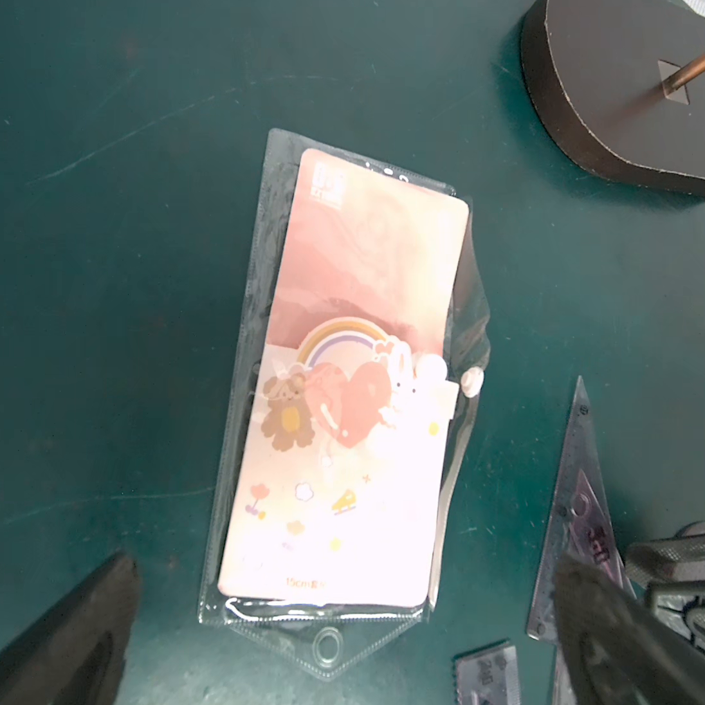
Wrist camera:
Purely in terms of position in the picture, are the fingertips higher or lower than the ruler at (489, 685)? The fingertips are higher in the picture.
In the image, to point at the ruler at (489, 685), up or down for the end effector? The answer is down.
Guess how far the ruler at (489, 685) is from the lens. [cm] Somewhere near 17.4cm.
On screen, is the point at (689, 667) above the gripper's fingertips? No.
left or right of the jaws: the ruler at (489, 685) Right, judging by the image.
